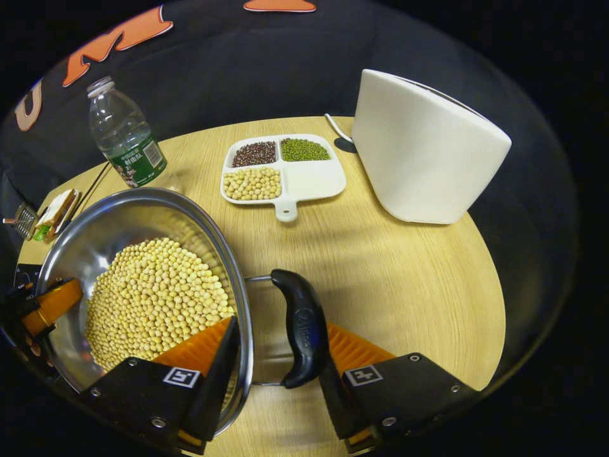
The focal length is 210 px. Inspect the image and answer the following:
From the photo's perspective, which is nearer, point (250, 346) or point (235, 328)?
point (250, 346)

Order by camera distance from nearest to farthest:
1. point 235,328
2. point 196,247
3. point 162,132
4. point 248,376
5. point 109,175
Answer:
point 248,376
point 235,328
point 196,247
point 109,175
point 162,132

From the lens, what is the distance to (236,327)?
0.114m

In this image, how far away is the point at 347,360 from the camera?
8.1 centimetres

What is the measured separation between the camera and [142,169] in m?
0.157

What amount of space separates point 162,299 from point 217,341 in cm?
9.2

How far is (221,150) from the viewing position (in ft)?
1.027

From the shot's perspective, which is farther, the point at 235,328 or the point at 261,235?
the point at 261,235

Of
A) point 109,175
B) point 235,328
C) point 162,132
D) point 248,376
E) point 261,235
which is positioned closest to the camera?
point 248,376

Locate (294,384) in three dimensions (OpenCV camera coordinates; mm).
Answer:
(-1, 97, 81)

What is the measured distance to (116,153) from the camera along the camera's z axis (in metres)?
0.125

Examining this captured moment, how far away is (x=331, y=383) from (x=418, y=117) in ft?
0.680

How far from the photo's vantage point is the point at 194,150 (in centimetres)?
32.0

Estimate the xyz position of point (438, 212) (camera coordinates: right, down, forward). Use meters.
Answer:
(0.147, -0.020, 0.187)

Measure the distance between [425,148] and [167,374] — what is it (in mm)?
231

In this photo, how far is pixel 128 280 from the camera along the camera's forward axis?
5.78 inches

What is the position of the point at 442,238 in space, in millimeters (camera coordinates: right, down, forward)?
(168, 12, 203)

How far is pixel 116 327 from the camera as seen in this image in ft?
0.375

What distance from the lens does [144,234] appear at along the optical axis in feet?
0.563

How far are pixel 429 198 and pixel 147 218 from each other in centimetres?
28.2

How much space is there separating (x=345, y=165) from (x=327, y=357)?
0.874 feet

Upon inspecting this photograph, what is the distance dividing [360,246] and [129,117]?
27.7 centimetres

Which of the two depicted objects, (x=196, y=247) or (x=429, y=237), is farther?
(x=429, y=237)
